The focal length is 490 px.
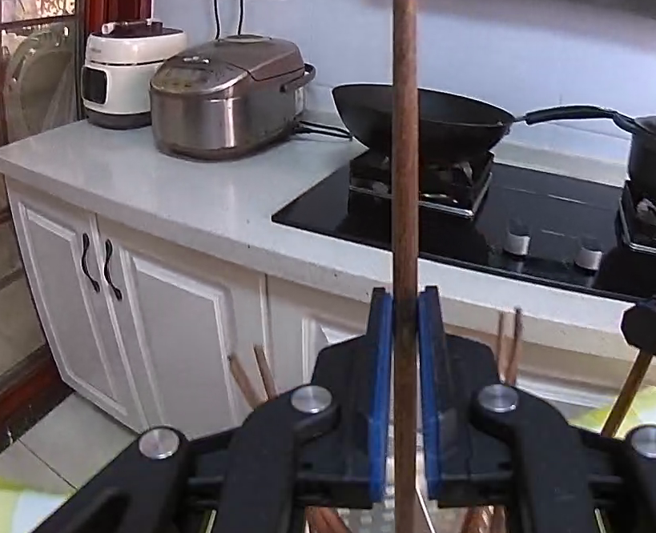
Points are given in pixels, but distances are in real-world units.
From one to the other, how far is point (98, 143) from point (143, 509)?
110.3cm

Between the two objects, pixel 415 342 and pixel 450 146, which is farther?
pixel 450 146

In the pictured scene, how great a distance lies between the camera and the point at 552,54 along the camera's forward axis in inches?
34.74

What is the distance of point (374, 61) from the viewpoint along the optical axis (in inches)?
41.68

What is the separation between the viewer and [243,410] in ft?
2.98

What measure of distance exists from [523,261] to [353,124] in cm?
33.8

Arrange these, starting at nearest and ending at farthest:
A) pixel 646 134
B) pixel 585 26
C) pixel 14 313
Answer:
1. pixel 646 134
2. pixel 585 26
3. pixel 14 313

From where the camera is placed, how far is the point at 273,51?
91.9cm

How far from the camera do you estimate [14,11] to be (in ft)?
3.26

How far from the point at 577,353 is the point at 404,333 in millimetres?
513

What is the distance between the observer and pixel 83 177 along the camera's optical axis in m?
0.84

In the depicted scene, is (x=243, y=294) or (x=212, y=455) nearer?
(x=212, y=455)

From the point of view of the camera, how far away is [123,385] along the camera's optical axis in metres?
1.10

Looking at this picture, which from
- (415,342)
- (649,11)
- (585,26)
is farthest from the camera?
(585,26)

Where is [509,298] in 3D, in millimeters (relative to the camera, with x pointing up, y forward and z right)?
(-42, 558, 213)

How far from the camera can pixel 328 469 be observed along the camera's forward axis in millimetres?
75

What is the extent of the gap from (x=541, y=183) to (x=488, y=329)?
0.45 metres

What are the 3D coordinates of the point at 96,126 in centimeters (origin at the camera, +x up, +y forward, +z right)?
(32.5, 112.3, -59.9)

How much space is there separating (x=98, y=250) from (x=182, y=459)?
904mm

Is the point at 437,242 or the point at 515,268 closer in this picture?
the point at 515,268

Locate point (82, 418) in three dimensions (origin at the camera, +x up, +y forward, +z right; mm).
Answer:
(-478, 1309, -744)

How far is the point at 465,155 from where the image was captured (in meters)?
0.73

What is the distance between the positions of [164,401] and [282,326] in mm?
479
